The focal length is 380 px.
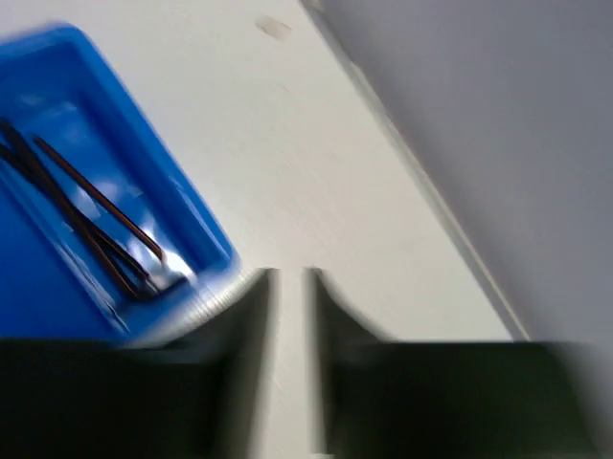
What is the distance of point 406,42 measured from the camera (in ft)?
1.305

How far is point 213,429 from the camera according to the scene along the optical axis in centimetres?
6.5

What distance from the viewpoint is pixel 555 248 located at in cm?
39.9

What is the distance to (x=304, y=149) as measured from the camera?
389 mm

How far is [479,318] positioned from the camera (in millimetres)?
452

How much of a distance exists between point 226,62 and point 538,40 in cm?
27.7

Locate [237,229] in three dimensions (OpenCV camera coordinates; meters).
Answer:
(-0.065, -0.005, 0.349)

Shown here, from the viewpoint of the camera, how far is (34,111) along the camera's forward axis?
0.288m

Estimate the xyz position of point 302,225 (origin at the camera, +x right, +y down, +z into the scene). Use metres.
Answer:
(-0.005, -0.010, 0.376)

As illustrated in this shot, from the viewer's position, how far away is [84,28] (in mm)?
321

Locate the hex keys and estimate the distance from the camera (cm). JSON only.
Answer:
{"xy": [87, 227], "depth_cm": 28.8}

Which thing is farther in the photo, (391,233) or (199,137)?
(391,233)

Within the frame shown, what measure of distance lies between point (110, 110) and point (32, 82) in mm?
53

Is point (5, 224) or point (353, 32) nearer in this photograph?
point (5, 224)

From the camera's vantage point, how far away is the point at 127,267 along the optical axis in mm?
300

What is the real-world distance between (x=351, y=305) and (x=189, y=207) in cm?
20.5

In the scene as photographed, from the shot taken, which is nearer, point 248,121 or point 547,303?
point 248,121

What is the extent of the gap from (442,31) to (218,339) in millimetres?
388
